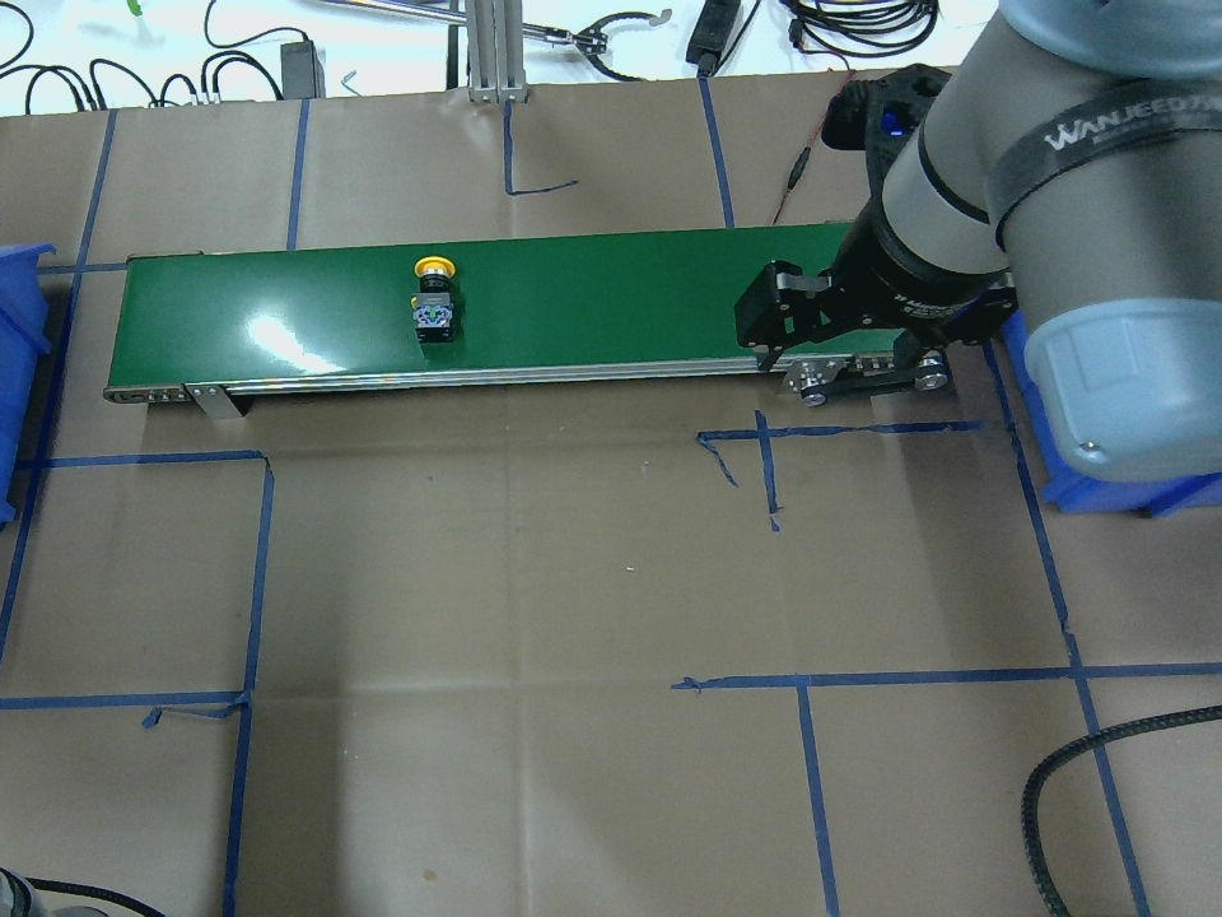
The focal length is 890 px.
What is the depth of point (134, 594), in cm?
84.0
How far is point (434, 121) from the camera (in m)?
1.071
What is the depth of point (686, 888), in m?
0.713
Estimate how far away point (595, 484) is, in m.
0.861
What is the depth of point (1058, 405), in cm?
30.6
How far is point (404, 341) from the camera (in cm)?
86.3
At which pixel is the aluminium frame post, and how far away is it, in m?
(495, 31), 0.978 m
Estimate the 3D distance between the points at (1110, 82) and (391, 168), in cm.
84.0
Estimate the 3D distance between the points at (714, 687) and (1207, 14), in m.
0.604
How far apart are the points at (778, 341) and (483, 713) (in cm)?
41.8
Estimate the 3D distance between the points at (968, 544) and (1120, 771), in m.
0.215
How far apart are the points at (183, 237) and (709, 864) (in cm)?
83.8
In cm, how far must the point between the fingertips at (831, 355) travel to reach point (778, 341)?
7.0
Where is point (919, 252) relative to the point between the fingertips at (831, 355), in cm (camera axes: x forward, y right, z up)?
-17.6, -2.5, 2.9
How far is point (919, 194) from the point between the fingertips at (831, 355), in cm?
20.5
